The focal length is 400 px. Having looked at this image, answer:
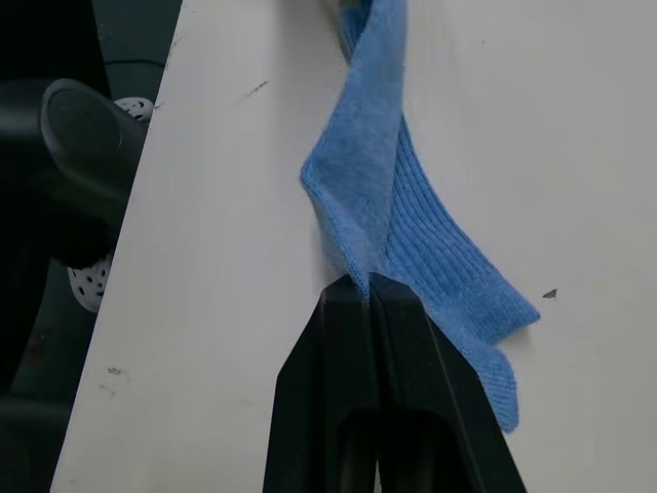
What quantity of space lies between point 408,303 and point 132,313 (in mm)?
99

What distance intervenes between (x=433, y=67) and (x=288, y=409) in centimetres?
18.1

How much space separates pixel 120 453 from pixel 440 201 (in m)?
0.133

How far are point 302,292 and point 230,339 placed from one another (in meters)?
0.028

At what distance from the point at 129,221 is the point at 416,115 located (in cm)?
12.6

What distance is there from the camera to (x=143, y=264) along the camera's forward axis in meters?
0.139

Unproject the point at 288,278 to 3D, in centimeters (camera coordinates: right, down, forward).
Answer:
(-1.3, 1.2, 14.0)

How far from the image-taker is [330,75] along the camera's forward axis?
0.605ft

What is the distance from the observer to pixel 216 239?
14.6 cm

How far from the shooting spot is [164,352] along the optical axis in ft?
0.420

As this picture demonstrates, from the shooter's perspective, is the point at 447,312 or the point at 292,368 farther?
the point at 447,312

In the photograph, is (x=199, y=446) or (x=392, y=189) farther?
(x=392, y=189)

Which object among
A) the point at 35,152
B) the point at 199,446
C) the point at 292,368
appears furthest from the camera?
the point at 35,152

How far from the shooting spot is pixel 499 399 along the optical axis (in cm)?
12.3

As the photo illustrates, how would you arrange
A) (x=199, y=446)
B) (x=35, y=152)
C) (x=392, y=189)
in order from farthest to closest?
1. (x=35, y=152)
2. (x=392, y=189)
3. (x=199, y=446)

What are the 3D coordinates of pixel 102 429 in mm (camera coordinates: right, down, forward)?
(-66, 54, 117)

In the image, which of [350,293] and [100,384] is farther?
[100,384]

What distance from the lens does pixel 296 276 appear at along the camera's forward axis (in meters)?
0.141

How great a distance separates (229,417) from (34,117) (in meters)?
0.274

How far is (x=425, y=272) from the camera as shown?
137mm

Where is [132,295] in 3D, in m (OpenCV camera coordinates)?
(-0.066, 0.017, 0.134)

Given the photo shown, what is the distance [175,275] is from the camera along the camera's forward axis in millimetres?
139

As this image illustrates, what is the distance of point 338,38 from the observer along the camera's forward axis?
196 mm
